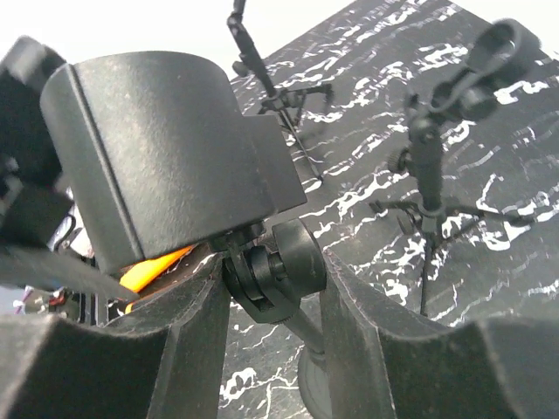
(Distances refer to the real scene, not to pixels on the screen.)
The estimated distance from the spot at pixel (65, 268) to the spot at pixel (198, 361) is eighteen centimetres.
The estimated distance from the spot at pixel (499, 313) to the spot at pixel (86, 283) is thirty-five centimetres.
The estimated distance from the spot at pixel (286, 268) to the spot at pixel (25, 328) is ten centimetres.
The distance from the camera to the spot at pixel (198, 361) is eight centimetres.
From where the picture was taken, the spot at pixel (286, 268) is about thirteen centimetres away.
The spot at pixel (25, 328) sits three centimetres from the camera.
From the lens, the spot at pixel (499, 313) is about thirty-two centimetres away.
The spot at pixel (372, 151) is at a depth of forty-seven centimetres.
